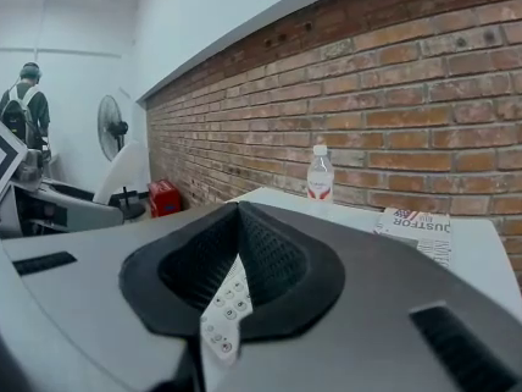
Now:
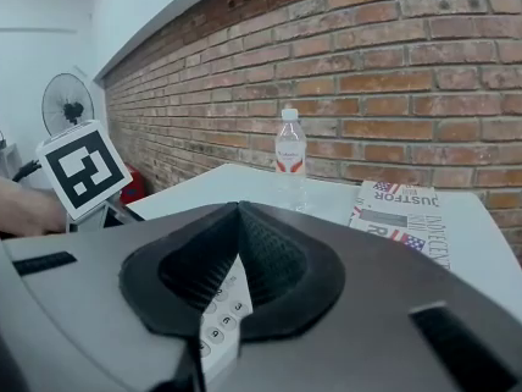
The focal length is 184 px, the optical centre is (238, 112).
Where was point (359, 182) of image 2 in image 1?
[382, 209]
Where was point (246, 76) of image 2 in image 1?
[282, 109]
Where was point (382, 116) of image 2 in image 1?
[404, 149]
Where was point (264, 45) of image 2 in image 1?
[298, 83]
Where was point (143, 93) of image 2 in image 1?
[184, 117]
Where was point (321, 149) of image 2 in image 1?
[349, 178]
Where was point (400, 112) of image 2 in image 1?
[421, 146]
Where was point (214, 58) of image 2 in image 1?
[252, 91]
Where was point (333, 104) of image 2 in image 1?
[360, 137]
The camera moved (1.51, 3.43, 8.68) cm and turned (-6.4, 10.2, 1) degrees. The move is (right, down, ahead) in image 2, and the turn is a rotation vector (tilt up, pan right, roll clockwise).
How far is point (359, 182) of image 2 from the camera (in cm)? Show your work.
Match in image 1: (382, 209)
Lens distortion: too large to triangulate
Estimated depth ≈ 43.9 cm
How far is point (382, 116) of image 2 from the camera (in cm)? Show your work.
Match in image 1: (404, 149)
Lens distortion: too large to triangulate
Estimated depth ≈ 39.3 cm
